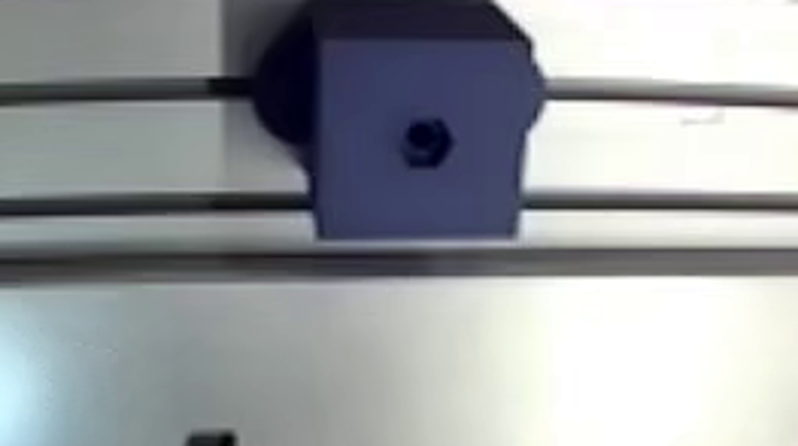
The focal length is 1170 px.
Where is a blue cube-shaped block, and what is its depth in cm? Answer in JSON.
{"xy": [399, 86], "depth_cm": 39.6}
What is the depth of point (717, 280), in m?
0.507
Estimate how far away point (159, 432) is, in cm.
52.4
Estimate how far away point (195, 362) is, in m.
0.508
